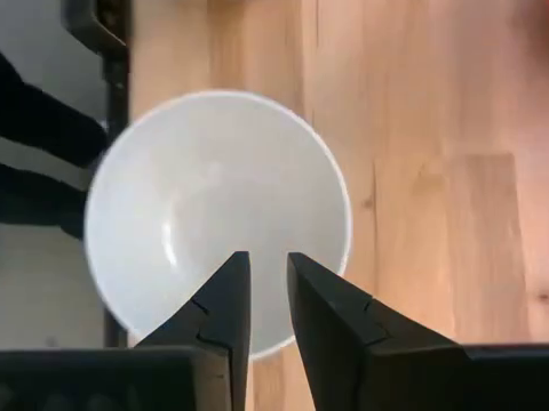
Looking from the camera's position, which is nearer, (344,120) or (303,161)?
(303,161)

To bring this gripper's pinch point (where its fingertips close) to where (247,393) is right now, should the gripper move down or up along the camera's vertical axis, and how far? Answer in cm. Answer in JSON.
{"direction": "down", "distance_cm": 11.7}

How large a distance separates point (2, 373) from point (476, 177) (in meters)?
0.28

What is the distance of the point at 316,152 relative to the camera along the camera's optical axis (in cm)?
20.7

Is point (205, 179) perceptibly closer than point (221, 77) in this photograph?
Yes

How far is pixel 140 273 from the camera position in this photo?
0.777ft

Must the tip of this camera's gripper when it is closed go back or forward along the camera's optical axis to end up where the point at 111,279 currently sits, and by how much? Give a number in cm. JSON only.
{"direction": "forward", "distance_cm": 10.7}

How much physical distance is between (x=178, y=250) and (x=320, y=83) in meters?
0.16

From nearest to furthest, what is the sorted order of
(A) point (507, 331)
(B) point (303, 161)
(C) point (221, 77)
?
(B) point (303, 161) → (A) point (507, 331) → (C) point (221, 77)

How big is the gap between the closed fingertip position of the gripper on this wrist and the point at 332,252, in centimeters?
10.7

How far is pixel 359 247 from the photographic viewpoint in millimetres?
265

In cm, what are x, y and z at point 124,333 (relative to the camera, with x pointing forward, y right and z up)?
(28.2, -11.8, -10.1)

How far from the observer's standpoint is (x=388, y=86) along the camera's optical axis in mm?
273

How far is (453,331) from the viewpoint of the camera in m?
0.25

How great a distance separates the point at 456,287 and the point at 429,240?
0.113 ft

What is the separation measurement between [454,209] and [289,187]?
11.3 centimetres

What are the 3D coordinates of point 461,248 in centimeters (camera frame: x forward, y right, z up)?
(25.7, 12.3, -2.8)

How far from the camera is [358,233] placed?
0.27m

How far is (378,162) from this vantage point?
0.881 feet

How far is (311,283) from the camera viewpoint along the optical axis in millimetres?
86

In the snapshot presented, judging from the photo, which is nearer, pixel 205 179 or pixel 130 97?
pixel 205 179

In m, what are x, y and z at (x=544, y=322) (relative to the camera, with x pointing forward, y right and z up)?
(0.248, 0.168, -0.073)

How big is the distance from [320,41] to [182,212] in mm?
165

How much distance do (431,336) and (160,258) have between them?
218 millimetres

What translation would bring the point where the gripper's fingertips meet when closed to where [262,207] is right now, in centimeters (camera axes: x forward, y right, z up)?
(14.8, -0.9, 1.7)

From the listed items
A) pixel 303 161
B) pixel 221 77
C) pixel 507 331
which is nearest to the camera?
pixel 303 161

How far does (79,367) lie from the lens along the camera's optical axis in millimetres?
33
